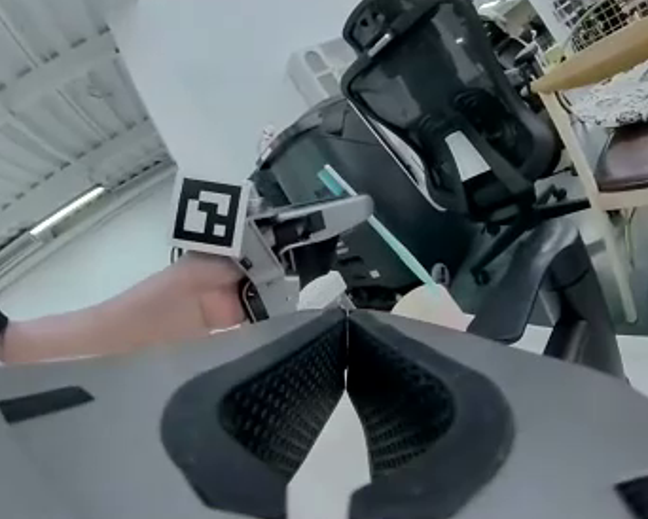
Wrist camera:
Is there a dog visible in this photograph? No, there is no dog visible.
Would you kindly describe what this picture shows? The picture shows a tilted indoor scene seen from a gripper with dark textured fingertips, with a person's hand holding a device that bears a black-and-white marker, a thin teal stick, and a black mesh office chair in the background.
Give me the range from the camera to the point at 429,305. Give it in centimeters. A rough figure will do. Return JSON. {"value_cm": 35}
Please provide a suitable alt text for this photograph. A tilted gripper-camera view shows a hand holding a device with a square black-and-white marker near a black office chair.
